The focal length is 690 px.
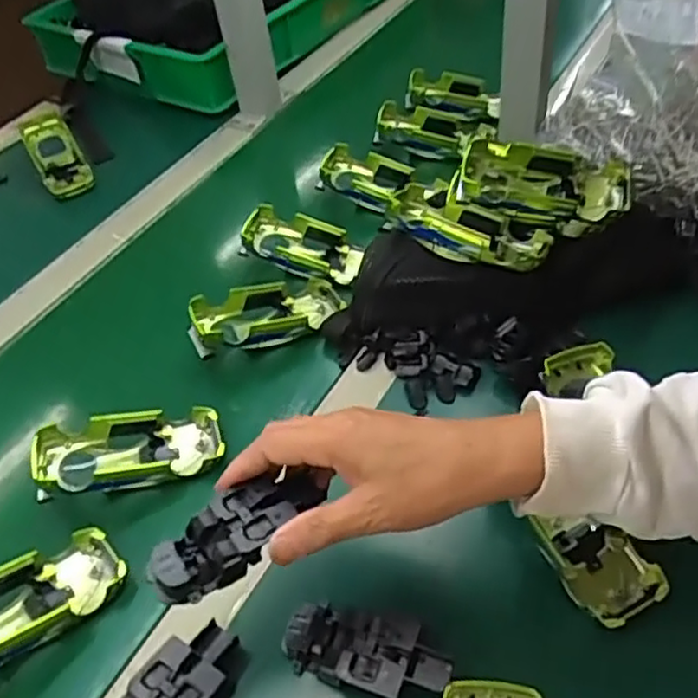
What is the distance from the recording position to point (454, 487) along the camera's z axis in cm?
34.2

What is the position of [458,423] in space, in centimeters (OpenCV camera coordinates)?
(5.8, 3.9, 36.7)

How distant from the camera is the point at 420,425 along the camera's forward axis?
1.188 feet

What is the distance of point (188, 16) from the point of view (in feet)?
2.90

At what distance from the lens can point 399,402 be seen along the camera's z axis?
1.786ft

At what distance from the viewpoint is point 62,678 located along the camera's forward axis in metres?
0.45

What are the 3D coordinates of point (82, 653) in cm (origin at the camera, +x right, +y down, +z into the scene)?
(-17.4, 19.9, 44.9)

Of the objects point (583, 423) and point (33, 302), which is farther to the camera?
point (33, 302)

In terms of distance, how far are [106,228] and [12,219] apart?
14.4 cm

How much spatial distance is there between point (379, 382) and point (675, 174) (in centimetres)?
32.7

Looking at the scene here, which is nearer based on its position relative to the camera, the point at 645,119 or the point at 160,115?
the point at 645,119

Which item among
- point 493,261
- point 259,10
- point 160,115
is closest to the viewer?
point 493,261

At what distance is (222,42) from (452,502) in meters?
0.71

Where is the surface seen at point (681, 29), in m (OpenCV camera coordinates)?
(0.318, -0.306, 0.658)

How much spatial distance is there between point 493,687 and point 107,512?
30.2cm

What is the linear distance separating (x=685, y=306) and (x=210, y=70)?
62.3cm

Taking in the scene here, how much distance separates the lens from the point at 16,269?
0.82 metres

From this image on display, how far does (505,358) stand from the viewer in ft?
1.78

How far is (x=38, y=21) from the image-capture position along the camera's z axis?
99.5 centimetres

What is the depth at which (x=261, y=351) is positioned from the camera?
59.9cm

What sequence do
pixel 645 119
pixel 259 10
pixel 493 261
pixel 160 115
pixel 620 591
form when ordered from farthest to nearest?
1. pixel 160 115
2. pixel 259 10
3. pixel 645 119
4. pixel 493 261
5. pixel 620 591

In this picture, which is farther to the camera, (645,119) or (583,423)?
(645,119)

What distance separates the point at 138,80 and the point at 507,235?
62.0 cm
